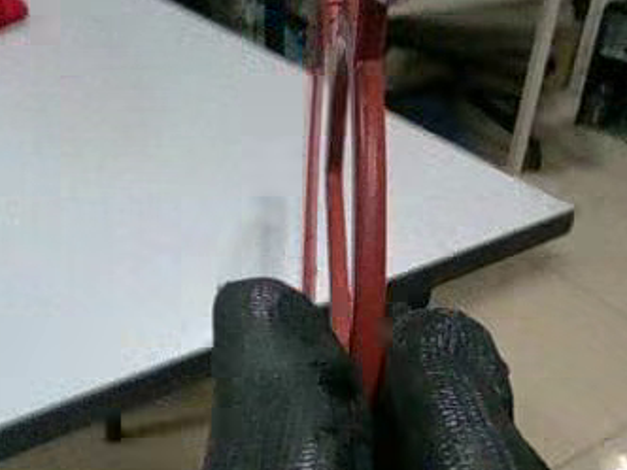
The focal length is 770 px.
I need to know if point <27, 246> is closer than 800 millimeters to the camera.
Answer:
yes
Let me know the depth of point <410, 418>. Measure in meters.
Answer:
0.069 meters
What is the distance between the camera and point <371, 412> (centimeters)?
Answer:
7.7 centimeters
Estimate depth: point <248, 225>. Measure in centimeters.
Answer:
36.7 centimeters
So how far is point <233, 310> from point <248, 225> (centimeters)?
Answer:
28.3 centimeters
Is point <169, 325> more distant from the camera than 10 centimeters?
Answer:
yes
